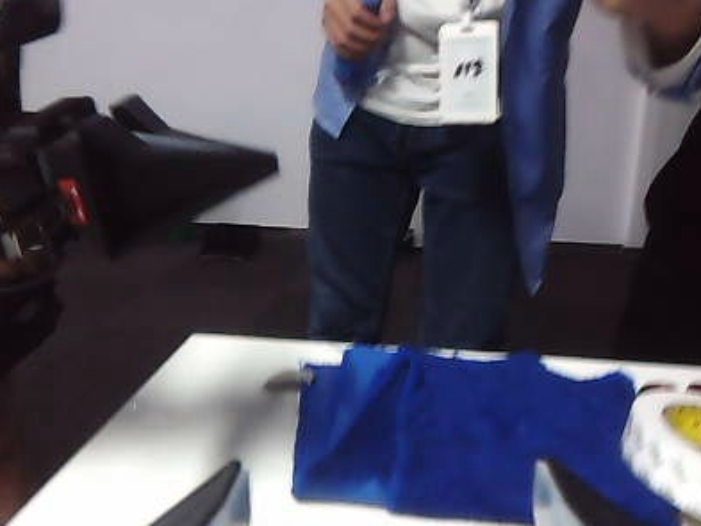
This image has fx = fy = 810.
> Along the viewing direction, how far away is the point at 637,485?
about 43.8 cm
> Taking 110 cm as the threshold, is the point at 241,277 beyond it from the camera?
yep
> Answer this for the image: the point at 668,485 closer to the camera than the point at 698,172?
yep
> How far into the scene is the point at 195,441, counting from the camera?
about 50.4 cm
> Work out which of the point at 136,27 and the point at 236,359 is closer to the camera.
the point at 236,359
> How far is the point at 241,277 away from the point at 637,485?
about 213.9 cm
